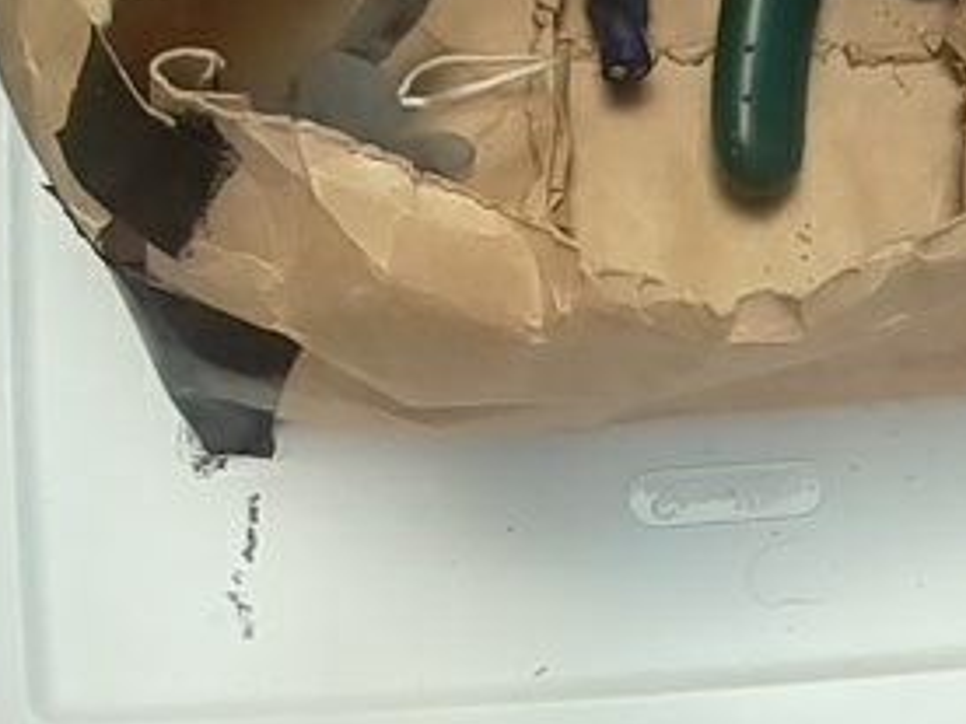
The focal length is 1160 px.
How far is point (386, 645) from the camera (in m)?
0.290
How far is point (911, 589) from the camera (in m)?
0.287
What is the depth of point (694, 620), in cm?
28.8
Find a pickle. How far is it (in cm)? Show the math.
Pixel: (768, 43)
Edges: (715, 46), (808, 57)
Size in the image = √((808 − 715)² + (57 − 46)²) = 94 px
Real size ≈ 2.3 cm
Distance from the camera = focal length × real size / size in the image = 1160 × 2.3 / 94 = 28.4 cm
